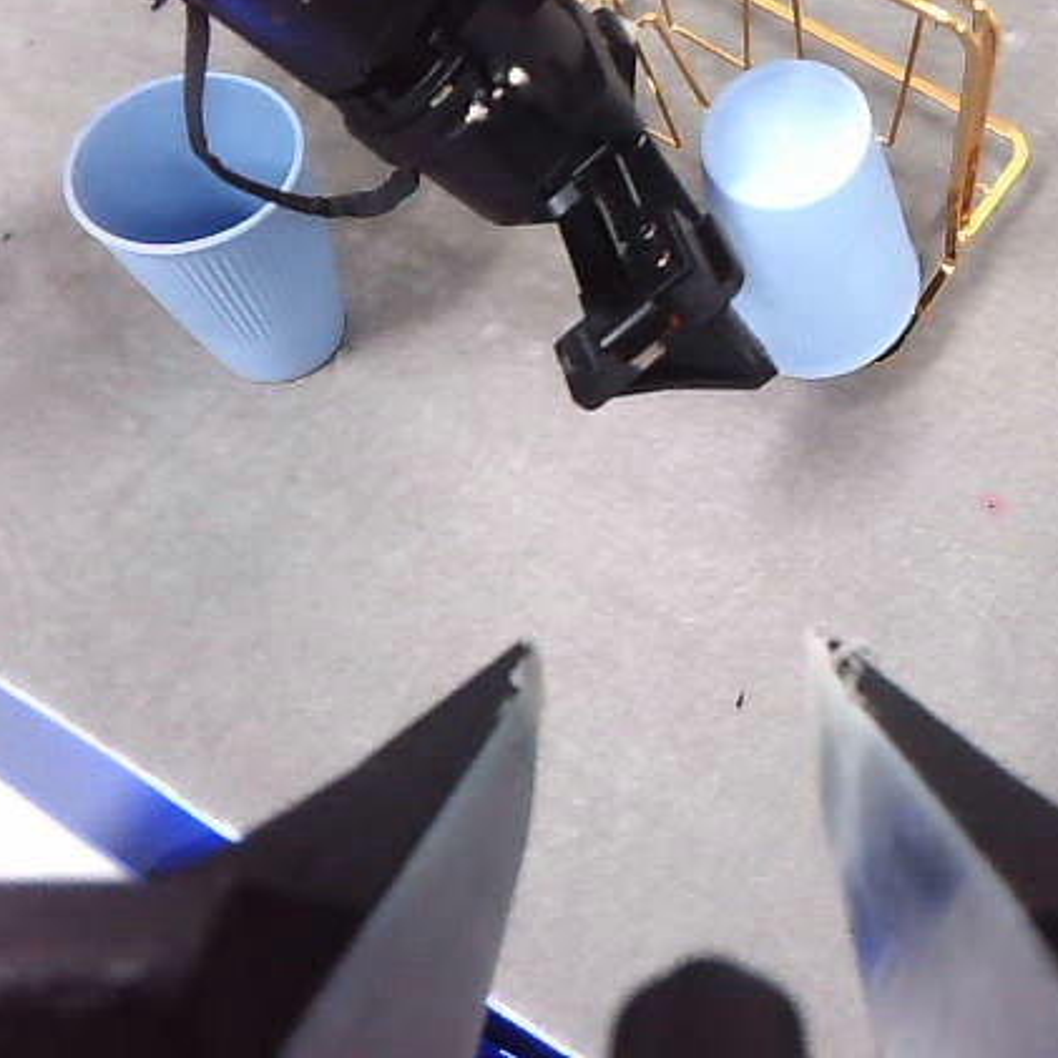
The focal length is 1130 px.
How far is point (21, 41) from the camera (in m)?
0.567
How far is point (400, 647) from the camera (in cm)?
43.1
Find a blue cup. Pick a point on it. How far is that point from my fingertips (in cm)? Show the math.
Where the fingertips would meet: at (692, 669), depth: about 13.4 cm
Blue cup: at (805, 202), depth: about 31.4 cm
Ahead = object depth - fingertip depth = 31.4 - 13.4 = 18.0 cm
Right of the fingertips: about 3.1 cm
Down from the fingertips: about -9.5 cm
Distance = sqrt(ahead^2 + right^2 + down^2) = sqrt(18.0^2 + 3.1^2 + (-9.5)^2) = 20.6 cm
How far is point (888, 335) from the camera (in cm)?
38.1
